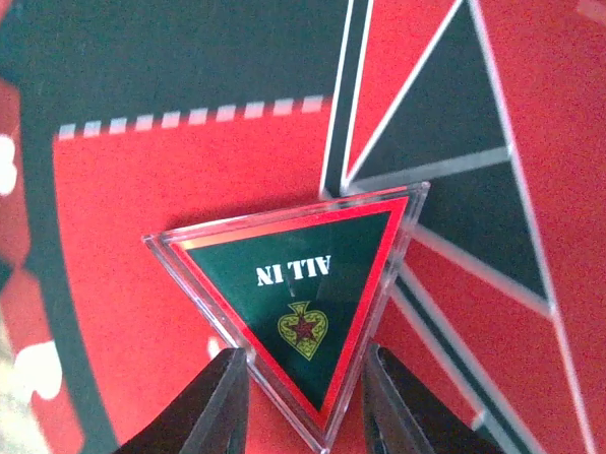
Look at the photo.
the mat located at (117, 197) depth value:
10.8 cm
pixel (34, 63) camera depth:
11.1 cm
camera range to the triangle located at (298, 278):
9.8 cm
pixel (562, 35) depth from viewpoint:
9.6 cm
